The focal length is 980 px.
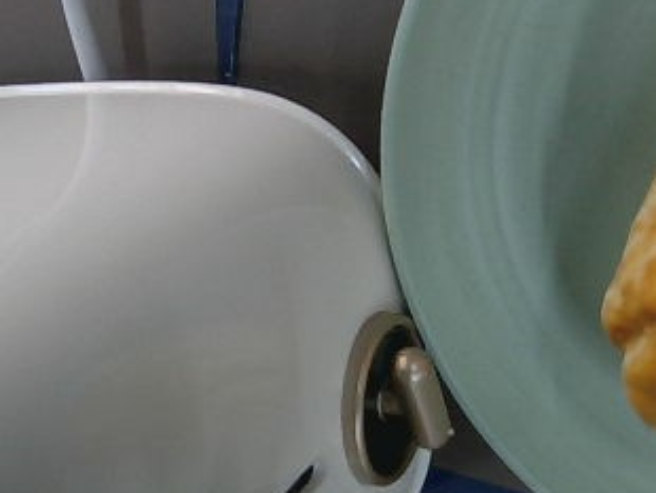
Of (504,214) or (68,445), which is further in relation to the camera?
(504,214)

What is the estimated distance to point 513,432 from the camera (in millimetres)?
235

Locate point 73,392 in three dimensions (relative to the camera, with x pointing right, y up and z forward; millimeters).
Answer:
(-40, -23, 150)

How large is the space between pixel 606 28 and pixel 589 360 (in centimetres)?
7.8

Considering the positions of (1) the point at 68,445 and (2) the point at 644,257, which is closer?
(1) the point at 68,445

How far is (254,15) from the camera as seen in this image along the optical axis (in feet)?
0.824

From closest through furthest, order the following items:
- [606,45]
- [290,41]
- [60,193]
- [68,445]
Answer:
[68,445] → [60,193] → [606,45] → [290,41]

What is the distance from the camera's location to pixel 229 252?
19.0cm

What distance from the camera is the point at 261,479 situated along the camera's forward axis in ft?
0.590

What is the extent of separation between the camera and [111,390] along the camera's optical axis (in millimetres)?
155

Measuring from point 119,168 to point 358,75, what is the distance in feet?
0.237

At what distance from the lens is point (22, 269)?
0.536 feet

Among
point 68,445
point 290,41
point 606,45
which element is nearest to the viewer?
point 68,445

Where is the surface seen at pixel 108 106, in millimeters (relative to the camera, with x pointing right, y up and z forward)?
(-54, 35, 242)

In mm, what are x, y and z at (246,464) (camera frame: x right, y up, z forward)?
(-15, -40, 176)

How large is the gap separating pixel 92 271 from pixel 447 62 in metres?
0.090

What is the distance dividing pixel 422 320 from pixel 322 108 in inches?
2.44

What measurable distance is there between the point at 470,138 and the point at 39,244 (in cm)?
9.9

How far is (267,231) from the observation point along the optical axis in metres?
0.200

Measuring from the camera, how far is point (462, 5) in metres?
0.206

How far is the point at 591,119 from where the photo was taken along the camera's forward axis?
21.8 centimetres

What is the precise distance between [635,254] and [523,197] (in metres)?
0.037
